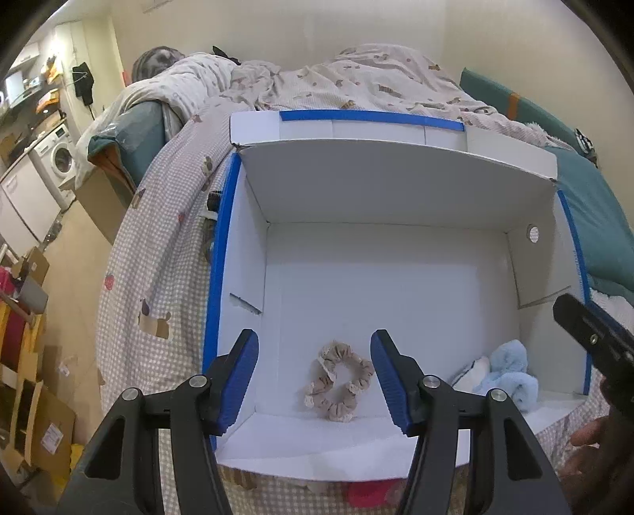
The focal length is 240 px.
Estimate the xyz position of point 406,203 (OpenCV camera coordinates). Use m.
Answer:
(0.096, -0.069, 0.235)

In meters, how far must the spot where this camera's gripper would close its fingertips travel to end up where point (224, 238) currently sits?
0.085

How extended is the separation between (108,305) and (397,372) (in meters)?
0.378

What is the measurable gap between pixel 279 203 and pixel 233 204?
84 millimetres

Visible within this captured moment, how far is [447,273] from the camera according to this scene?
0.838ft

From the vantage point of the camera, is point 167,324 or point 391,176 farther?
point 167,324

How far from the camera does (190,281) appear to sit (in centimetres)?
29.5

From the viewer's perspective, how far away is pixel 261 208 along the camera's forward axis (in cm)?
25.3

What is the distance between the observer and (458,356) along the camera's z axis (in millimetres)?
224

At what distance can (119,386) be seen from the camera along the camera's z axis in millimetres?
208

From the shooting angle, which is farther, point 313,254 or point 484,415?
point 313,254

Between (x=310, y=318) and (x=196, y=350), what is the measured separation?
143 mm

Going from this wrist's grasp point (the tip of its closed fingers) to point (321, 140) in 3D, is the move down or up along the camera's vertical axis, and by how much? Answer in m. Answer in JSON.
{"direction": "up", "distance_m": 0.132}

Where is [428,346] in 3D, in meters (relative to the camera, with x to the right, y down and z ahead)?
(0.121, 0.081, 0.231)

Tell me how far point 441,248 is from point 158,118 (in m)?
0.605

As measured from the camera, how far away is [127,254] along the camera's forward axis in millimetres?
280

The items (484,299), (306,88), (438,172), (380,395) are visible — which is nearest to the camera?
(438,172)

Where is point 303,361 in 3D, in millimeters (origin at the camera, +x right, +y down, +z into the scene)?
(-11, 92, 235)

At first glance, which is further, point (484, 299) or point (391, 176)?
point (484, 299)

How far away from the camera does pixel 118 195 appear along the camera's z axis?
14.11 inches

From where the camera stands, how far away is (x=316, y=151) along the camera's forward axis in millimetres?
177

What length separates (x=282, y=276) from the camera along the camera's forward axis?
266mm

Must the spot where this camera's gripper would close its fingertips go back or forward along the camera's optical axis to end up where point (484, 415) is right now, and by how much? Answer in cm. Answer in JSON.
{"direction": "back", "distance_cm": 7.7}

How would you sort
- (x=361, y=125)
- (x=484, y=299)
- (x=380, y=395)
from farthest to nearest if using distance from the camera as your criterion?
(x=361, y=125) → (x=484, y=299) → (x=380, y=395)

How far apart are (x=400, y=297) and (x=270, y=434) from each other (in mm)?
187

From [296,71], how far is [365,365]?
4.237 ft

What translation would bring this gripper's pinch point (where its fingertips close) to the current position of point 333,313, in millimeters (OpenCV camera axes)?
(19, 11, 119)
